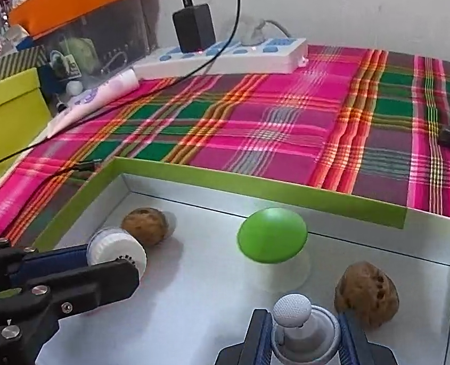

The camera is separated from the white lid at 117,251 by 6 inches.
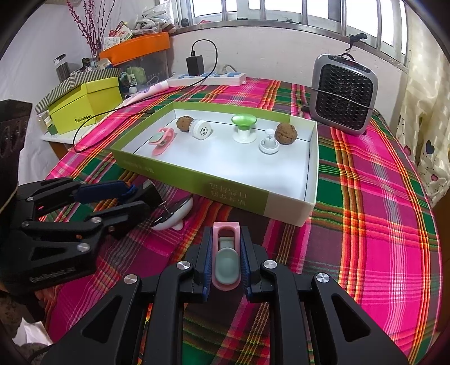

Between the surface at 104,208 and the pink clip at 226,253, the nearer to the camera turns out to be the pink clip at 226,253.
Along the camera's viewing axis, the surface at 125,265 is 5 inches out.
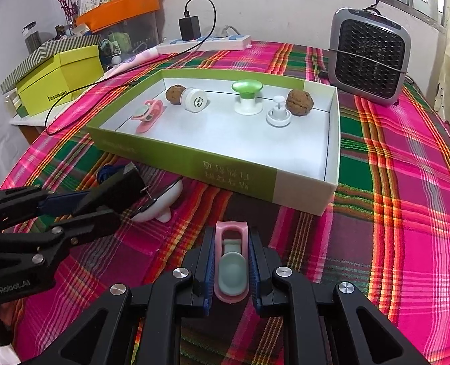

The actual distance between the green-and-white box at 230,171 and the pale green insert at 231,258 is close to 2 inches.
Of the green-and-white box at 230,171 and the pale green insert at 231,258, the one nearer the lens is the pale green insert.
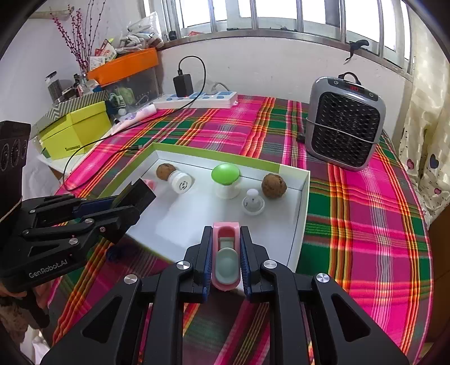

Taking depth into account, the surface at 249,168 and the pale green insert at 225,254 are 5 inches apart.
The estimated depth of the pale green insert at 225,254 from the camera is 4 inches.
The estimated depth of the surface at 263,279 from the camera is 3 inches.
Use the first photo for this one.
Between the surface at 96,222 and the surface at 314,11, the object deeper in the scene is the surface at 314,11.
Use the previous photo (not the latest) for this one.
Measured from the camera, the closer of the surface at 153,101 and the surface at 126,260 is the surface at 126,260.
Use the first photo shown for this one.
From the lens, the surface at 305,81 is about 14 inches away.
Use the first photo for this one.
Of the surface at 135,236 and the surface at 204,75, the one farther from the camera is the surface at 204,75.
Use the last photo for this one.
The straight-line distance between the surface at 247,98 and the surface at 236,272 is 19 inches.
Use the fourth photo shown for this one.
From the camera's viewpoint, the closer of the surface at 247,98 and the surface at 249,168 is the surface at 249,168.
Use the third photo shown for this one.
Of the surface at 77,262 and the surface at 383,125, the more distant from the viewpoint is the surface at 383,125.
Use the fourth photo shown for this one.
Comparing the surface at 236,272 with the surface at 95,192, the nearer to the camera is the surface at 236,272.
